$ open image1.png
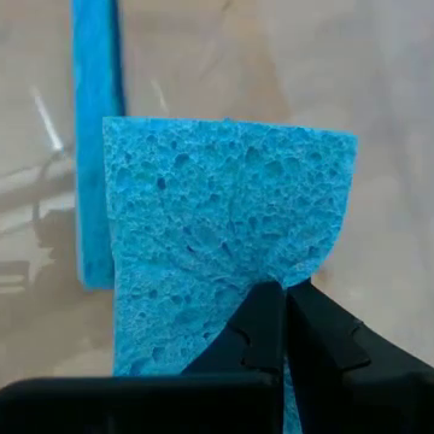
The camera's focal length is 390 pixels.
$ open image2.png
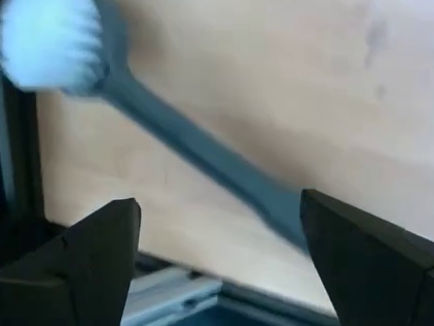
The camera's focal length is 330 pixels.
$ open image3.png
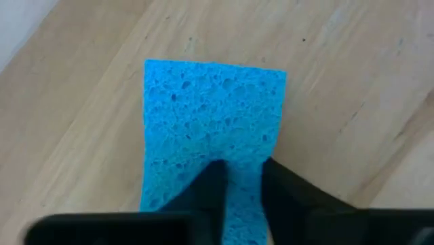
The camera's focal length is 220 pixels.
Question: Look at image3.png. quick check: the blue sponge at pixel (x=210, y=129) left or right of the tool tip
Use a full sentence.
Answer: Relative to the end effector, the blue sponge at pixel (x=210, y=129) falls on the left.

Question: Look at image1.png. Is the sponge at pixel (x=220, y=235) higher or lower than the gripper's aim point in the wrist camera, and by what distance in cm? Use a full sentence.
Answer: To line the gripper up with the sponge at pixel (x=220, y=235) in its own frame, it must move 1.7 centimeters up.

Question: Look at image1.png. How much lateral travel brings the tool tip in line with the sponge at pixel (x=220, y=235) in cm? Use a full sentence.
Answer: Laterally, the sponge at pixel (x=220, y=235) lies away from the gripper tips by 1.5 centimeters to the left.

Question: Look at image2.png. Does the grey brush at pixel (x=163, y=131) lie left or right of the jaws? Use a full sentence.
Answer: For alignment with the grey brush at pixel (x=163, y=131), the direction of travel is left.

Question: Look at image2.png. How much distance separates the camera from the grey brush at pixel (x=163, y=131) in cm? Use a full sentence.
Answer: Along the camera's viewing axis, the grey brush at pixel (x=163, y=131) is 12.7 centimeters out.

